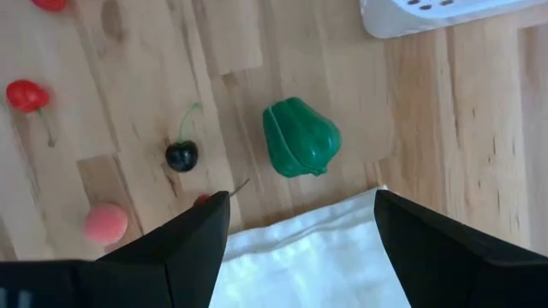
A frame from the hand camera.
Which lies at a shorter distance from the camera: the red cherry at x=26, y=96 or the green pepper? green pepper
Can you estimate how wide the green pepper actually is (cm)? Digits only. 5
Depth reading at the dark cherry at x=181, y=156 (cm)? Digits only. 21
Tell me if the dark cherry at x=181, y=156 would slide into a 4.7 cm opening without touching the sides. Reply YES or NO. YES.
